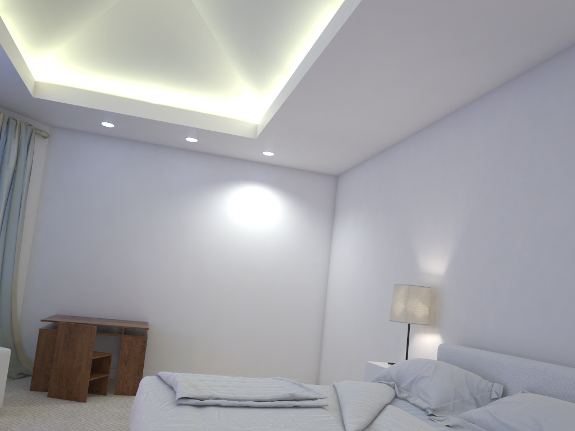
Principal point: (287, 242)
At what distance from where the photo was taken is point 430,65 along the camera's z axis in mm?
3048

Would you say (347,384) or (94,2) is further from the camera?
(94,2)

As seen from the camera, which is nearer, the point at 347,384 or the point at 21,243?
the point at 347,384

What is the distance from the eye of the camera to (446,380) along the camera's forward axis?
2633mm

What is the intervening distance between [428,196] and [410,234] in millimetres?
370

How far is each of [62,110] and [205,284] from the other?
7.26 feet

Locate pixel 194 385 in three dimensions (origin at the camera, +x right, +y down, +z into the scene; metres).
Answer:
(-0.44, 0.68, 2.34)

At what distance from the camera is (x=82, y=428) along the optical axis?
3.31 meters

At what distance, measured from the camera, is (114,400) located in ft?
13.7

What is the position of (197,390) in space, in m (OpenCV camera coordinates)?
(-0.40, 0.66, 2.19)

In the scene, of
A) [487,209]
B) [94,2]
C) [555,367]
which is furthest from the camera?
[94,2]

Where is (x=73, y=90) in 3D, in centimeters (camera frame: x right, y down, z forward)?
(-190, -135, 441)

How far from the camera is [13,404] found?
12.3 feet

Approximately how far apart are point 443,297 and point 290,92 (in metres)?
1.87

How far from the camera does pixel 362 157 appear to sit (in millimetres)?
5108

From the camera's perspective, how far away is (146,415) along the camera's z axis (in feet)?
6.20

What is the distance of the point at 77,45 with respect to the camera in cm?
422

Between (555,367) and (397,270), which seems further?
(397,270)

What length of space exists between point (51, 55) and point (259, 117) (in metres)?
1.91

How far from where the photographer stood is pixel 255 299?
5.56 meters

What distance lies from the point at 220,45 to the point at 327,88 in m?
1.29

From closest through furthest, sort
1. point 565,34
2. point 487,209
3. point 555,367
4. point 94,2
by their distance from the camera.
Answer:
point 555,367 < point 565,34 < point 487,209 < point 94,2

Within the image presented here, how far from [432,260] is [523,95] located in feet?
4.25
